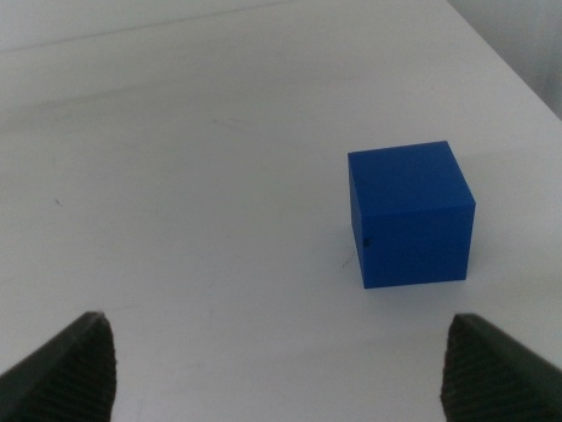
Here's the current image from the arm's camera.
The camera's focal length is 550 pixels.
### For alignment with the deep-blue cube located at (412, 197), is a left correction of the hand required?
No.

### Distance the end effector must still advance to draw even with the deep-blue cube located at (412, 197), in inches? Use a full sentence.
Counting only the direction the gripper points, the deep-blue cube located at (412, 197) is ahead of the jaw tips by 5.4in.

